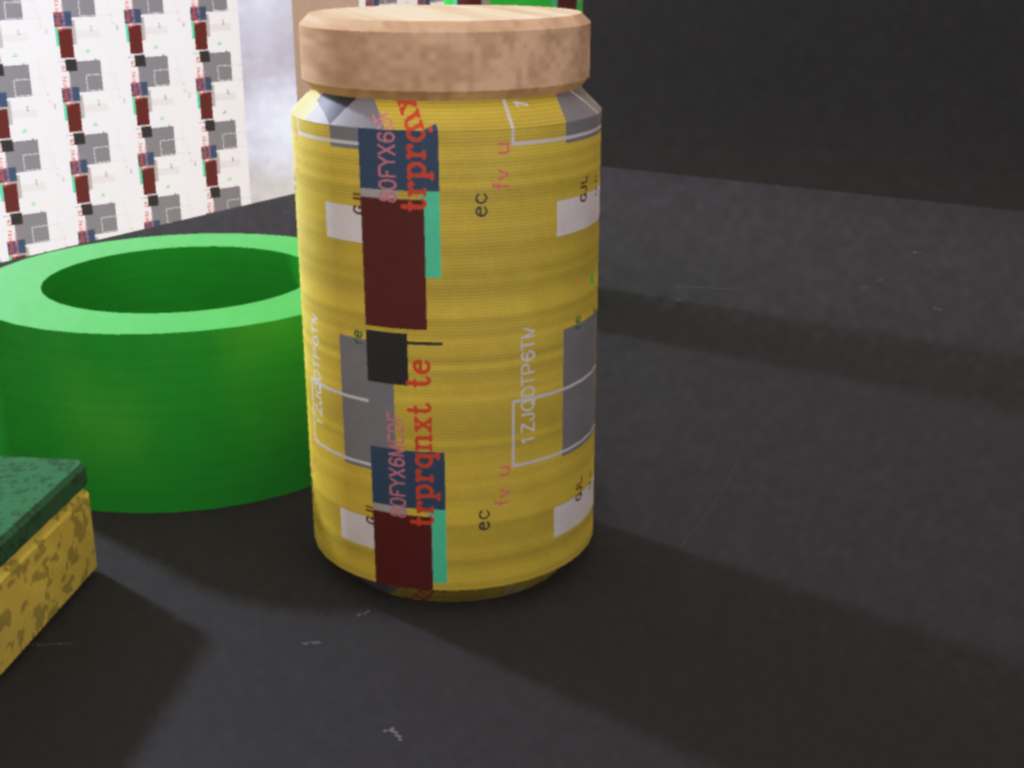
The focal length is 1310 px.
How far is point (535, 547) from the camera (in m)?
0.29
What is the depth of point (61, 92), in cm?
318.0
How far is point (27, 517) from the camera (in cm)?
26.9
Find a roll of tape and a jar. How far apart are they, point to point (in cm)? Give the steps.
Roll of tape: at (160, 374), depth ≈ 32.3 cm
Jar: at (449, 292), depth ≈ 26.1 cm
Offset in the image plane ≈ 7.6 cm
Depth offset = 32.3 - 26.1 = 6.2 cm
Total distance = sqrt(offset in the image plane^2 + depth offset^2) = sqrt(7.6^2 + 6.2^2) = 9.8 cm
